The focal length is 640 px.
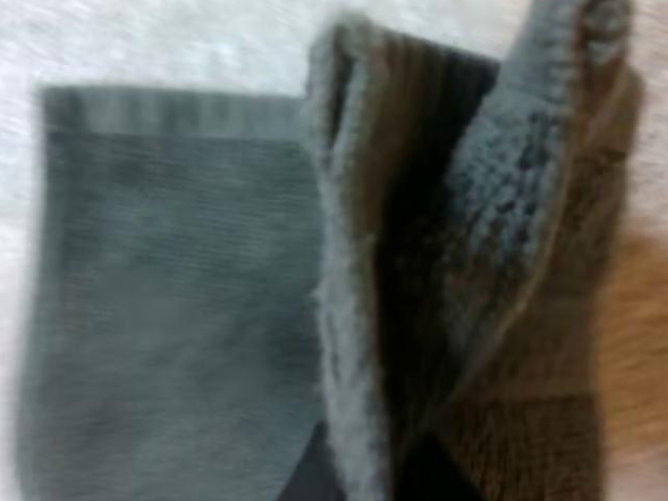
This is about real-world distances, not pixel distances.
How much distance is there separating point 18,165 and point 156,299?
0.102 m

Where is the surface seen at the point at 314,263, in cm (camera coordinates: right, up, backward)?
(-0.5, -0.3, -16.4)

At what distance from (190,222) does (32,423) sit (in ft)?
0.233

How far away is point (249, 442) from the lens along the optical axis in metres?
0.162

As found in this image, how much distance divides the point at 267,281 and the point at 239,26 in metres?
0.100

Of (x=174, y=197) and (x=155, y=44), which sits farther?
(x=155, y=44)

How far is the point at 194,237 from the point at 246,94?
45 millimetres

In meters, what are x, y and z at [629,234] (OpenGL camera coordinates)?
(0.082, 0.004, -0.178)

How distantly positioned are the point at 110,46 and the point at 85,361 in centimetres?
11.6

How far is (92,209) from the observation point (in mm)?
173

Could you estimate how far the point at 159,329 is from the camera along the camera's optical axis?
0.171 m

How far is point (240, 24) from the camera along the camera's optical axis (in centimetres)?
22.0

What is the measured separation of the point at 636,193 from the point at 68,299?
0.518 ft

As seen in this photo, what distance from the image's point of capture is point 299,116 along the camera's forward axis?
165 millimetres

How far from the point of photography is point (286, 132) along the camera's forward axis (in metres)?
0.166

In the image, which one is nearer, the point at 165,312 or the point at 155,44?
the point at 165,312

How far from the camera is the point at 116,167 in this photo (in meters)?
0.171

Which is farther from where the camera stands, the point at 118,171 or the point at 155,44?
the point at 155,44

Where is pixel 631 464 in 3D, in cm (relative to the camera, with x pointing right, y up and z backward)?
(9.1, -6.6, -19.6)

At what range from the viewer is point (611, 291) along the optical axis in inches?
6.77

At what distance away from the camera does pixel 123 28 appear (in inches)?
8.98
